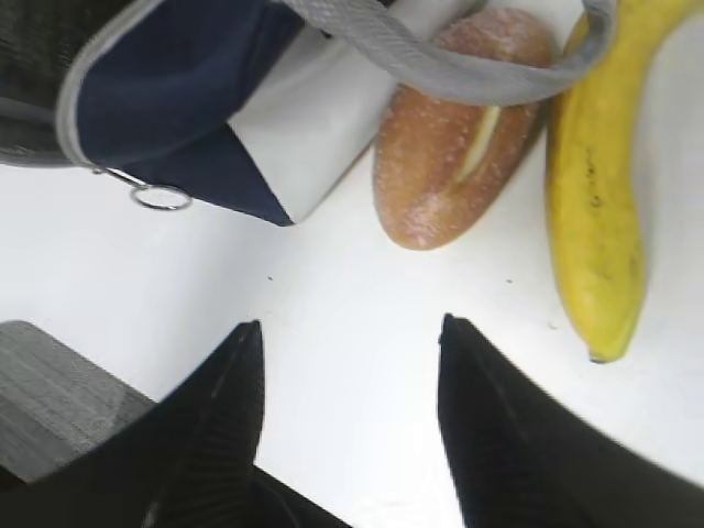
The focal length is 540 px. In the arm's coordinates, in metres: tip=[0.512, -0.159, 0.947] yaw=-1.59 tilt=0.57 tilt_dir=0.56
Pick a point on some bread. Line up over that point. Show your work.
Bread: at (448, 156)
Going straight down, the gripper lands at: (449, 305)
Gap right in the picture ~ 0.009 m
Gap up in the picture ~ 0.065 m
Picture right, in the arm's axes = (cos(yaw), sin(yaw)) = (cos(-1.59), sin(-1.59)) = (-0.019, -1.000)
Picture up, in the arm's axes = (-sin(yaw), cos(yaw)) = (1.000, -0.019)
Move = gap right * picture right + gap up * picture up = 0.009 * (-0.019, -1.000) + 0.065 * (1.000, -0.019) = (0.065, -0.010) m
New position = tip + move = (0.512, -0.159) + (0.065, -0.010) = (0.577, -0.169) m
Length of the move = sqrt(0.065**2 + (-0.010)**2) = 0.066 m
Lined up before moving (within 0.02 m)? 0.066 >= 0.02, so no
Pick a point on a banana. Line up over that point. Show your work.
Banana: at (592, 209)
Going straight down, the gripper lands at: (449, 305)
Gap right in the picture ~ 0.063 m
Gap up in the picture ~ 0.042 m
Picture right, in the arm's axes = (cos(yaw), sin(yaw)) = (cos(-1.59), sin(-1.59)) = (-0.019, -1.000)
Picture up, in the arm's axes = (-sin(yaw), cos(yaw)) = (1.000, -0.019)
Move = gap right * picture right + gap up * picture up = 0.063 * (-0.019, -1.000) + 0.042 * (1.000, -0.019) = (0.041, -0.064) m
New position = tip + move = (0.512, -0.159) + (0.041, -0.064) = (0.553, -0.223) m
Length of the move = sqrt(0.041**2 + (-0.064)**2) = 0.076 m
Lined up before moving (within 0.02 m)? 0.076 >= 0.02, so no
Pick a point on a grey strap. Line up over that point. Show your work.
Grey strap: at (443, 74)
Going straight down, the gripper lands at: (449, 305)
Gap right in the picture ~ 0.013 m
Gap up in the picture ~ 0.083 m
Picture right, in the arm's axes = (cos(yaw), sin(yaw)) = (cos(-1.59), sin(-1.59)) = (-0.019, -1.000)
Picture up, in the arm's axes = (-sin(yaw), cos(yaw)) = (1.000, -0.019)
Move = gap right * picture right + gap up * picture up = 0.013 * (-0.019, -1.000) + 0.083 * (1.000, -0.019) = (0.083, -0.015) m
New position = tip + move = (0.512, -0.159) + (0.083, -0.015) = (0.595, -0.174) m
Length of the move = sqrt(0.083**2 + (-0.015)**2) = 0.084 m
Lined up before moving (within 0.02 m)? 0.084 >= 0.02, so no
